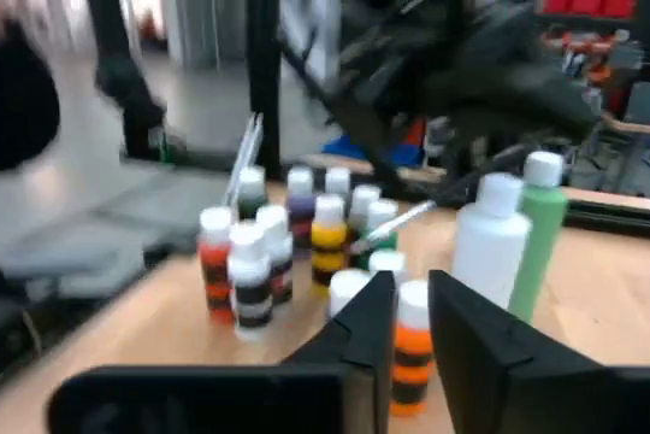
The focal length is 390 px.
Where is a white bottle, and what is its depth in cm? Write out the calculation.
Position in the image: (494, 228)
Edge pixels: (457, 227), (523, 246)
Size in the image = √((523 - 457)² + (246 - 227)²) = 69 px
Actual size ≈ 4.7 cm
Depth = focal length · actual size / size in the image = 390 · 4.7 / 69 = 26.6 cm
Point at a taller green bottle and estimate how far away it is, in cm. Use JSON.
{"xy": [544, 199], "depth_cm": 30.9}
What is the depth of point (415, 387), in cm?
26.3
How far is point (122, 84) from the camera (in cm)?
61.9
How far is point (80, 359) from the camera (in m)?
0.30
